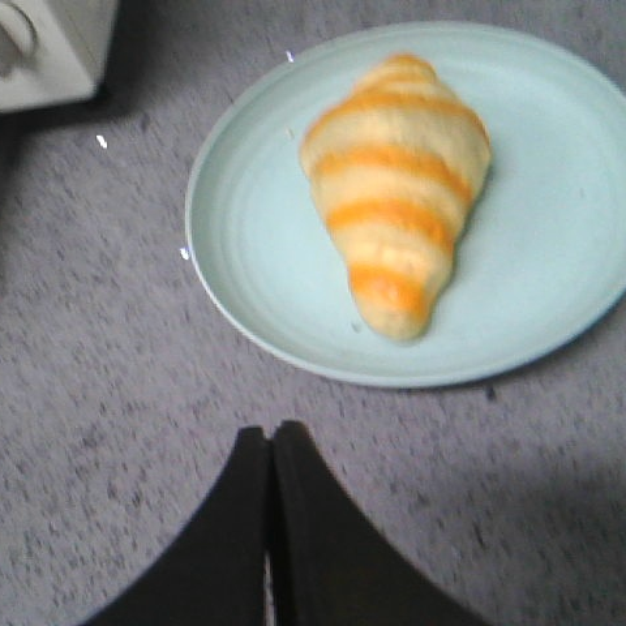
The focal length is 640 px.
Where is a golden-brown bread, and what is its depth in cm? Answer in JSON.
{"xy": [398, 196], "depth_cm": 26.1}
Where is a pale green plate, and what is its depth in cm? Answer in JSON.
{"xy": [561, 288], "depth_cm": 26.4}
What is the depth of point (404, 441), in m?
0.251
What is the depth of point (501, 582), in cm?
22.1
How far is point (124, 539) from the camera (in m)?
0.254
